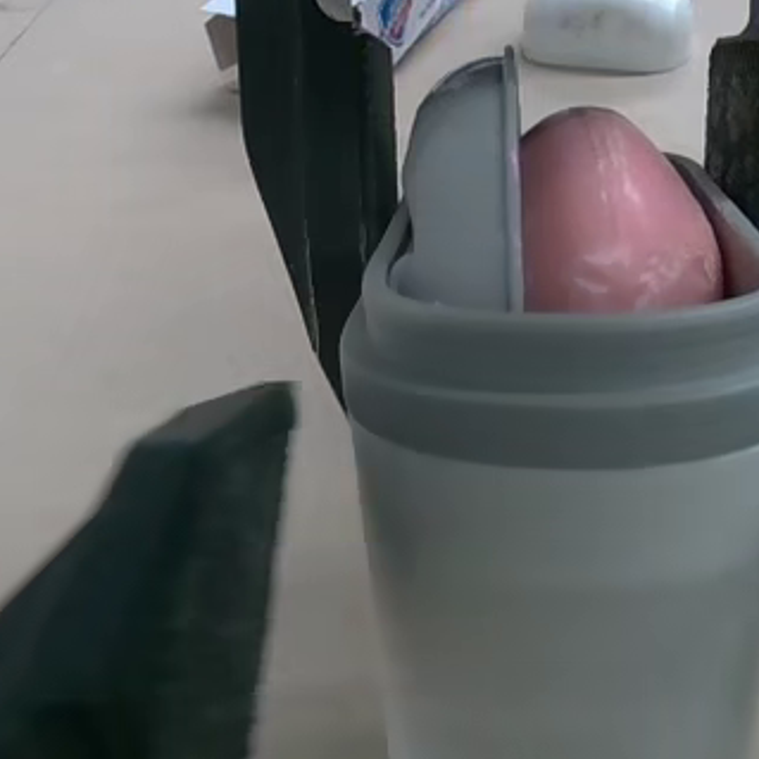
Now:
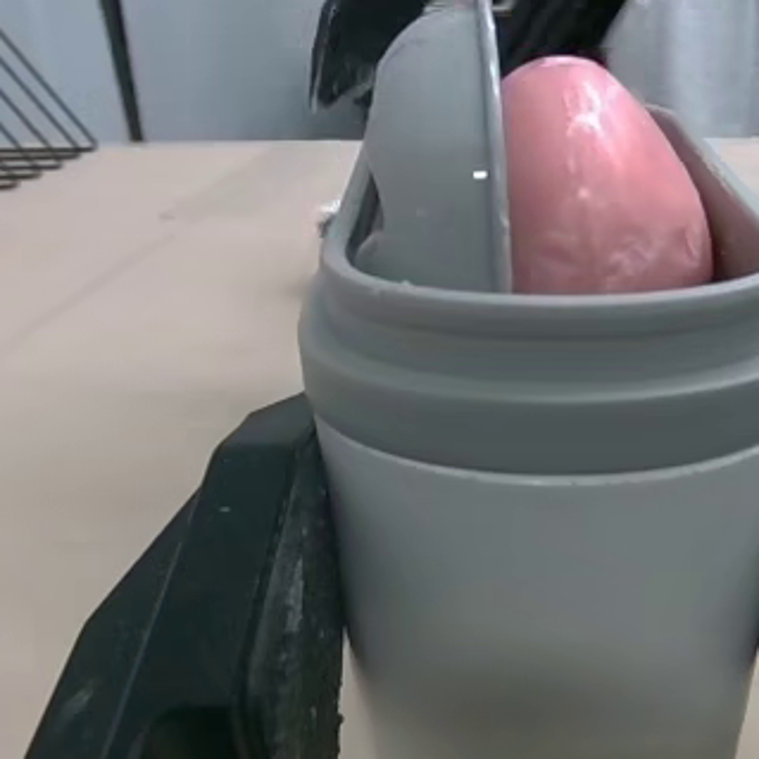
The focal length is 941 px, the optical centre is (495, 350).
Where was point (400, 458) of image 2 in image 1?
moved
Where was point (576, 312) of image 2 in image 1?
moved
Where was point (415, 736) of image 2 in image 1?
on the gripper
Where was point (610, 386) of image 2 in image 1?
moved
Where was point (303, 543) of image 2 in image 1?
on the gripper
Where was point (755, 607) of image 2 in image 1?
on the gripper
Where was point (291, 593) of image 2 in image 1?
on the gripper
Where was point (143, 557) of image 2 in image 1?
on the gripper
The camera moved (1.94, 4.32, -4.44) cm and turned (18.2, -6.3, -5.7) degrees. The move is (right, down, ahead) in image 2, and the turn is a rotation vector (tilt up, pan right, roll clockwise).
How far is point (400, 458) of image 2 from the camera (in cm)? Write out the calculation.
In image 1: it moved, so can't triangulate
Depth by eye ≈ 6.8 cm
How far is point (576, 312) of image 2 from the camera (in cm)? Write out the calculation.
In image 1: it moved, so can't triangulate
Depth by eye ≈ 6.1 cm
